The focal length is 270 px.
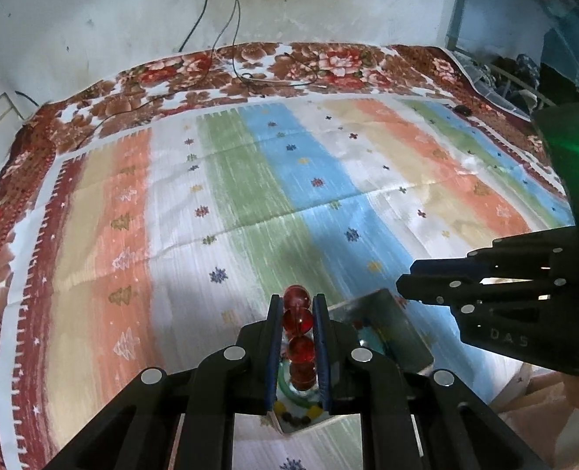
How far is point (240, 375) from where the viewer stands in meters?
0.070

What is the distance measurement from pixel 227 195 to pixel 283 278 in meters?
0.171

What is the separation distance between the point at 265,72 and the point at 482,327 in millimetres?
943

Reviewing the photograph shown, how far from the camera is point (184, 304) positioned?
0.953 feet

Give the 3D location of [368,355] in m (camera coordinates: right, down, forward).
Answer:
(0.024, 0.037, 0.075)

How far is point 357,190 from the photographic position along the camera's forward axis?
432 mm

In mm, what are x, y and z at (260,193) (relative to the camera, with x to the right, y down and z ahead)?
(-46, -65, 419)

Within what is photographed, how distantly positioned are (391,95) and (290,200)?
650 millimetres

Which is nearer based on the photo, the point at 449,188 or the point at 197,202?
the point at 197,202

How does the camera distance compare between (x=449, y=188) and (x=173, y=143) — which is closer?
(x=449, y=188)

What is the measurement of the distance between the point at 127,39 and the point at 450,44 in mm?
1566

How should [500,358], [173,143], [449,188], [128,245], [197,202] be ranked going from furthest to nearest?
[173,143]
[449,188]
[197,202]
[128,245]
[500,358]

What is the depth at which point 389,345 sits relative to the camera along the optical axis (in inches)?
9.65

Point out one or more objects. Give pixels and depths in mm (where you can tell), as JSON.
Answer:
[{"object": "floral blanket", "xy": [274, 64], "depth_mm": 816}, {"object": "red bead bracelet", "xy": [300, 329]}]

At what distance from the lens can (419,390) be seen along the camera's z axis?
0.206 ft

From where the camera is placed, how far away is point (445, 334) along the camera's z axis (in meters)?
0.262

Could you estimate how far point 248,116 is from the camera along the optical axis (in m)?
0.598

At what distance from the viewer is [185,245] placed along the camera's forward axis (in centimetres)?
34.7
